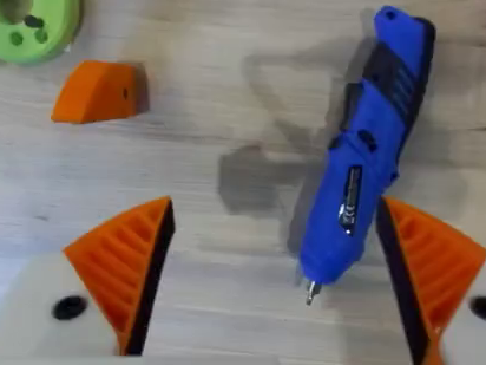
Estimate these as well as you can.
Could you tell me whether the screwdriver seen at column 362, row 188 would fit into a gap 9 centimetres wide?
Yes

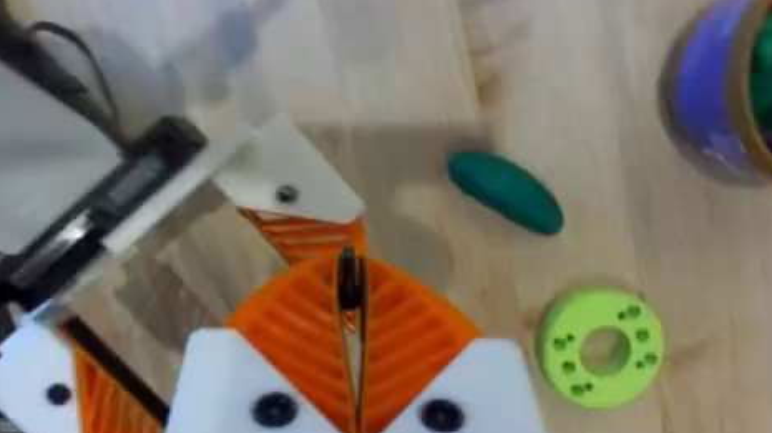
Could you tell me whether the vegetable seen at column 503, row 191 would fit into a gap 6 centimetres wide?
Yes

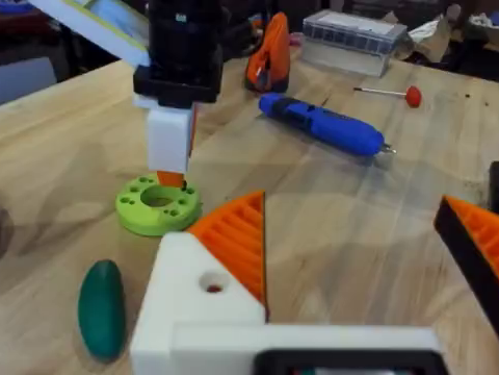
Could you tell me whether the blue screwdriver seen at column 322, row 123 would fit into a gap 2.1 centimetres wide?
No

